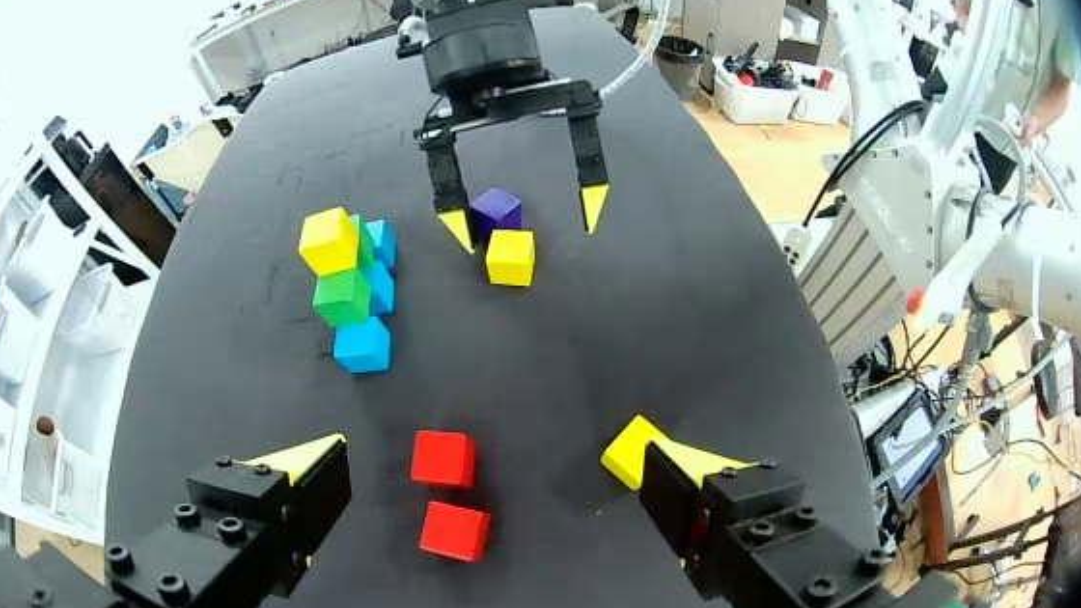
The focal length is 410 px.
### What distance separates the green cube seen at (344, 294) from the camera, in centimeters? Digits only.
25.3

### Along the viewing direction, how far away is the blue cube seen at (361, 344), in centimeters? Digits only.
26.6

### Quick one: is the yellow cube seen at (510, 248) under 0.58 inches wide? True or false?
false

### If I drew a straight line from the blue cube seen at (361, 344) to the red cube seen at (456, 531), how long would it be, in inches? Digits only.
5.4

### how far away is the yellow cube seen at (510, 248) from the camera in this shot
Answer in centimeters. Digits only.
29.2

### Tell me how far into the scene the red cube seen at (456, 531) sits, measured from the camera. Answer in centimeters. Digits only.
19.3

